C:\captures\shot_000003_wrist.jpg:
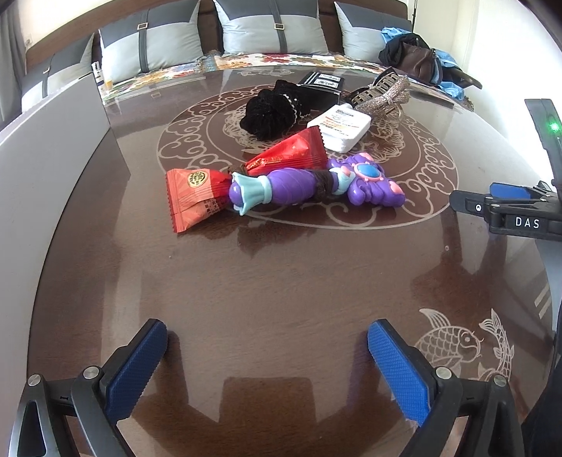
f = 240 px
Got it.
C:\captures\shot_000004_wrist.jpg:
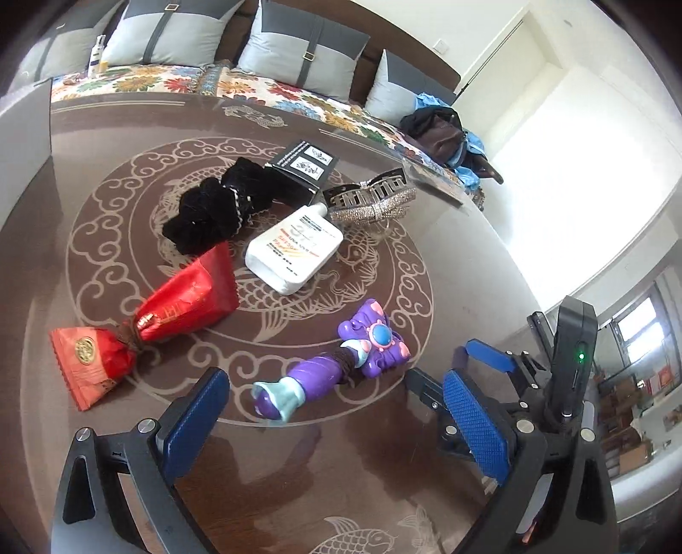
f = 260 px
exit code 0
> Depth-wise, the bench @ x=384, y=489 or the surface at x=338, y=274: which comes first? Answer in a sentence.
Between the surface at x=338, y=274 and the bench @ x=384, y=489, the nearer to the camera turns out to be the bench @ x=384, y=489.
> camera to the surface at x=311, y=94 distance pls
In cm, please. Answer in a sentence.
Looking through the camera, the surface at x=311, y=94 is about 89.6 cm away.
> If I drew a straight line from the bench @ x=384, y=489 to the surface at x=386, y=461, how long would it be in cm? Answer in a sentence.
The estimated distance from the surface at x=386, y=461 to the bench @ x=384, y=489 is 2.1 cm.
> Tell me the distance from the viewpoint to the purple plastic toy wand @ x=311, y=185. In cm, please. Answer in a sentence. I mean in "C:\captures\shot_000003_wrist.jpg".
Seen from the camera, the purple plastic toy wand @ x=311, y=185 lies at a depth of 14.4 cm.
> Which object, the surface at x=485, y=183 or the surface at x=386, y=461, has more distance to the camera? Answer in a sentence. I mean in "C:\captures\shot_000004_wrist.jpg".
Of the surface at x=485, y=183 and the surface at x=386, y=461, the one farther from the camera is the surface at x=485, y=183.
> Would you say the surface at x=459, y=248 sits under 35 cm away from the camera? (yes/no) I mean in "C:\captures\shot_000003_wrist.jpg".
yes
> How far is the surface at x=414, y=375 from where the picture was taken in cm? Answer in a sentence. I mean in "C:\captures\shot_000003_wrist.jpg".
The distance between the camera and the surface at x=414, y=375 comes out to 6.2 cm.
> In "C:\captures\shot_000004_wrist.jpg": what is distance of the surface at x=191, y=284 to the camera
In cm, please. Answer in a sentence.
The depth of the surface at x=191, y=284 is 12.8 cm.
